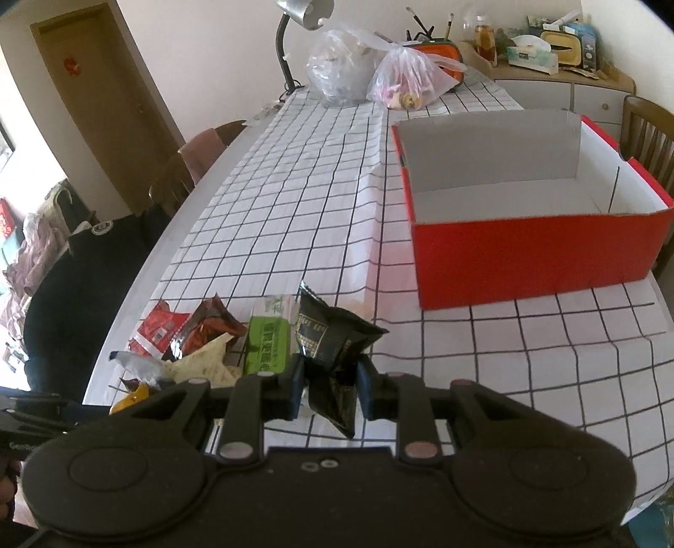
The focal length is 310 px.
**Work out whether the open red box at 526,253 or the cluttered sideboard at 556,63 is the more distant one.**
The farther one is the cluttered sideboard.

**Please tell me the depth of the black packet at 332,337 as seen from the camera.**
5.1 inches, roughly.

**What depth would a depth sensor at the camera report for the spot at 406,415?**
2.8 inches or so.

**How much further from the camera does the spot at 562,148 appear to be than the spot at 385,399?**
Looks like 8.8 inches.

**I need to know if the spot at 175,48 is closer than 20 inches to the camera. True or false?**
False.

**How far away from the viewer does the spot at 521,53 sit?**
Maybe 25.3 inches.

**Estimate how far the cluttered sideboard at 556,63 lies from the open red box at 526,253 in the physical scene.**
Somewhere around 37.4 inches.

